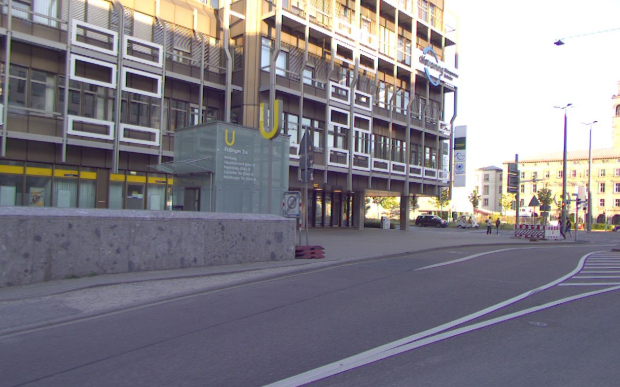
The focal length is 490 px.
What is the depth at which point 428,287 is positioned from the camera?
877 cm

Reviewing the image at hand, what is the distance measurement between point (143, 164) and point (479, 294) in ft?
67.1

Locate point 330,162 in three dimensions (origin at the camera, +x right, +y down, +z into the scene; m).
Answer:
(1.26, -1.86, 31.36)

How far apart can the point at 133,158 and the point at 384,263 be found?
55.1ft

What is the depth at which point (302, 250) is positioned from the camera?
13.1 metres

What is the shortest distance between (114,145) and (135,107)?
21.4 ft

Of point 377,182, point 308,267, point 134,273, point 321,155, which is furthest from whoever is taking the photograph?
point 377,182

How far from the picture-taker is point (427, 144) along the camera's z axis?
44296mm

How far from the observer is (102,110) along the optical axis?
75.8 feet

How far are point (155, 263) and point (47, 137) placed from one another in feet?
44.3

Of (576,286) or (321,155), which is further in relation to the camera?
(321,155)

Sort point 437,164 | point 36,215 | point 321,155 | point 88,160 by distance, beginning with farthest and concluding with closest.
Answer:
1. point 437,164
2. point 321,155
3. point 88,160
4. point 36,215

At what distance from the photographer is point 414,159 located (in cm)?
4228

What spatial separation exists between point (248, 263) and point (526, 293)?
17.7ft

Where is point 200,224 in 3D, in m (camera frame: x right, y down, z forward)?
(-2.45, 0.67, 10.62)

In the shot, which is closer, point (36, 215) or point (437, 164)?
point (36, 215)

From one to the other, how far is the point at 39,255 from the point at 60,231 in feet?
1.80

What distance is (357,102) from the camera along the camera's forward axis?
33.8 m

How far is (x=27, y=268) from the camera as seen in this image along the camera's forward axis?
798 cm

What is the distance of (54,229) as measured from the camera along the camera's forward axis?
326 inches

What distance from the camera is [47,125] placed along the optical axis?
20.9 metres

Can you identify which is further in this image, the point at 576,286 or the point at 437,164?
the point at 437,164

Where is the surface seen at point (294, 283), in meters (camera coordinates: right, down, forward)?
(-0.29, 1.54, 8.67)
